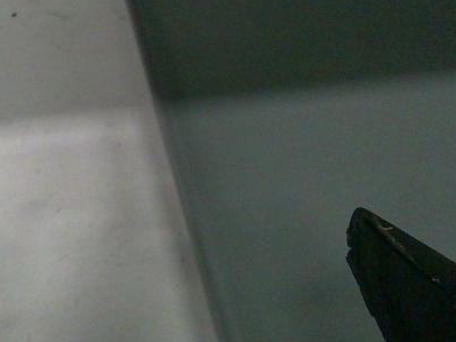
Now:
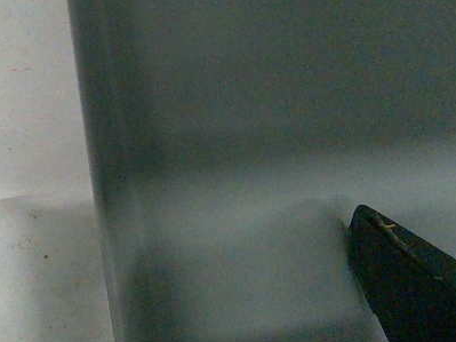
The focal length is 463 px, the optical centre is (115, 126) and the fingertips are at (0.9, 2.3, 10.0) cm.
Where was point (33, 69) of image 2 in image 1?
[106, 52]
